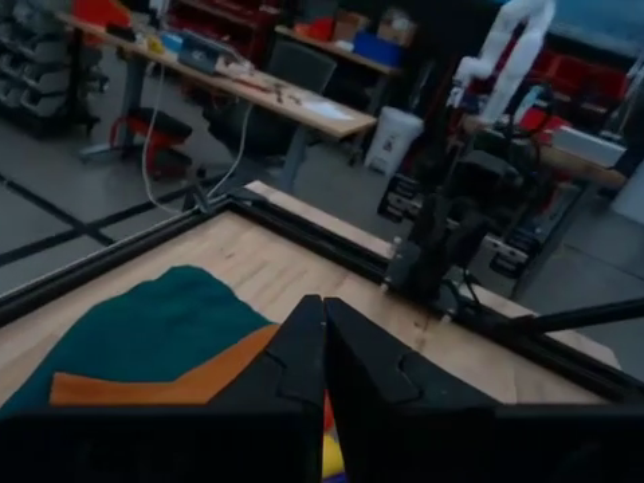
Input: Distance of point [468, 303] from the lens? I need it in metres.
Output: 0.75
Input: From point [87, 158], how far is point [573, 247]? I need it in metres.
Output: 4.17
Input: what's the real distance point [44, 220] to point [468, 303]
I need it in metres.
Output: 2.01
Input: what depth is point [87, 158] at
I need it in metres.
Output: 2.68
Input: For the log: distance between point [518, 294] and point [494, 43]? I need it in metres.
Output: 1.33
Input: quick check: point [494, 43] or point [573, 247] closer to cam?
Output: point [494, 43]
